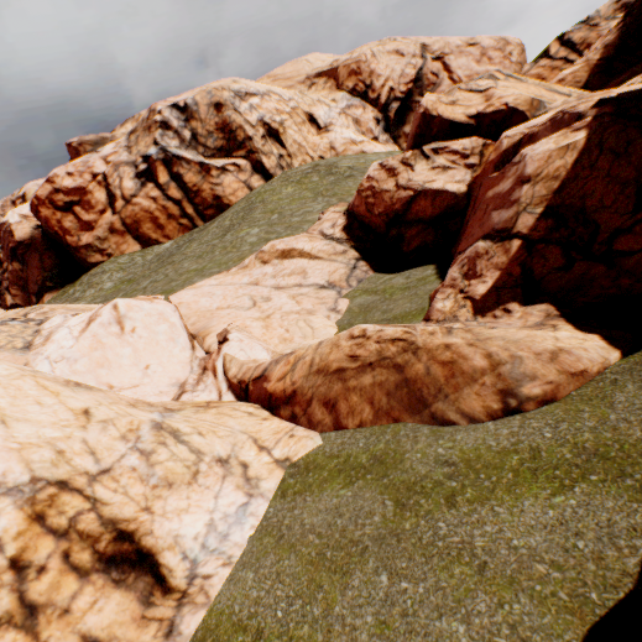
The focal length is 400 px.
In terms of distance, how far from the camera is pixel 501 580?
4.29m

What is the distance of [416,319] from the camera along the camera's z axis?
11445 mm

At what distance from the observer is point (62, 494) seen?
5.42 metres

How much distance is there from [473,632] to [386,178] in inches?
657

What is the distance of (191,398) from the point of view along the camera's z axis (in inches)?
405

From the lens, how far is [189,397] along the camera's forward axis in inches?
406

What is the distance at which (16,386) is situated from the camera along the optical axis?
6587 mm

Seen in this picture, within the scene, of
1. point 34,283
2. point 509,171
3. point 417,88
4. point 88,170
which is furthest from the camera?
point 417,88

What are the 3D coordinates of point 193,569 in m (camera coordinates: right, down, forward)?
(-2.02, 3.90, 6.10)

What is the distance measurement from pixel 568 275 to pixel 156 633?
32.2 feet

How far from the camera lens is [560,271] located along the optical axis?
8.96 m

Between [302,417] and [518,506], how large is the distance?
4.68 m

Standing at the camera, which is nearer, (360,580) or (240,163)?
(360,580)

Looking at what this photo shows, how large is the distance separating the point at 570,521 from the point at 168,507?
18.2 ft

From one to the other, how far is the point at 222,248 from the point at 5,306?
38.0 metres

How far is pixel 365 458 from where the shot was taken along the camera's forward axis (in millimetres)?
6989

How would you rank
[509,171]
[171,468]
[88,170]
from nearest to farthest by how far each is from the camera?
[171,468] → [509,171] → [88,170]

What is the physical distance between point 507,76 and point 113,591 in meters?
25.8

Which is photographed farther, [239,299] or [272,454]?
[239,299]

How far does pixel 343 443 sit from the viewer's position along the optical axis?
25.2ft

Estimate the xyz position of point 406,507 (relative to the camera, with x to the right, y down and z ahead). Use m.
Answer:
(1.17, 2.61, 5.64)

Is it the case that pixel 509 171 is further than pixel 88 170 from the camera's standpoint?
No

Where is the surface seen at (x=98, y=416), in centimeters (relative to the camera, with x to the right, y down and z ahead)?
(-393, 167, 670)
